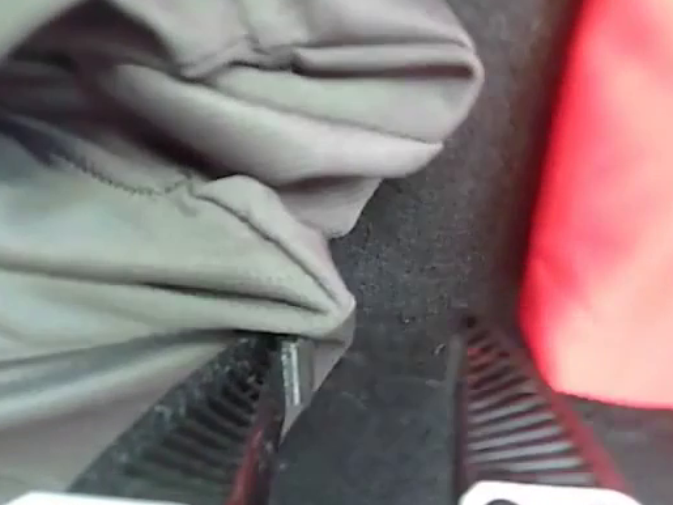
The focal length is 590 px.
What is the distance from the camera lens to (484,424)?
0.097 metres

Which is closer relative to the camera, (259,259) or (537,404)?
(537,404)

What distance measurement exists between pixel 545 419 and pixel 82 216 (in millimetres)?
102

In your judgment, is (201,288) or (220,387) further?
(201,288)

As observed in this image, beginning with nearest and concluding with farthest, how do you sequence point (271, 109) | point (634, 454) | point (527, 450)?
point (527, 450)
point (271, 109)
point (634, 454)

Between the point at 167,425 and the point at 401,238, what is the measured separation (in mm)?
80

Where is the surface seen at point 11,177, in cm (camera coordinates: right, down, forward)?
(-7.1, -1.7, 13.0)

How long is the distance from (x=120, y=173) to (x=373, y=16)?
0.065 m

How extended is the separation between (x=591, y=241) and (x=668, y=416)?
71 mm

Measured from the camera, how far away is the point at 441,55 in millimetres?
122

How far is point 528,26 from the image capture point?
0.143 m

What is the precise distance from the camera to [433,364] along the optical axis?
163 millimetres

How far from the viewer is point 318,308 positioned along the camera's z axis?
0.130 meters

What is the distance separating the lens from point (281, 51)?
0.121 meters

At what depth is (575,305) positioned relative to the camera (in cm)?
13.6

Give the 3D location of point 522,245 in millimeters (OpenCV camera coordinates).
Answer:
(49, -2, 156)

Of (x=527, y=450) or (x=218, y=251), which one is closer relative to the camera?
(x=527, y=450)

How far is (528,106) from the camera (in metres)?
0.148

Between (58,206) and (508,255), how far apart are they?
0.110 metres

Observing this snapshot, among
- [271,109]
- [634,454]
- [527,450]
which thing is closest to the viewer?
[527,450]

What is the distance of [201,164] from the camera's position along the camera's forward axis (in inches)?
5.19

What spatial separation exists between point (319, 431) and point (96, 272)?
7.5cm

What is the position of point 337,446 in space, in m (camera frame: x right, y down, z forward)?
(0.000, 0.054, 0.167)
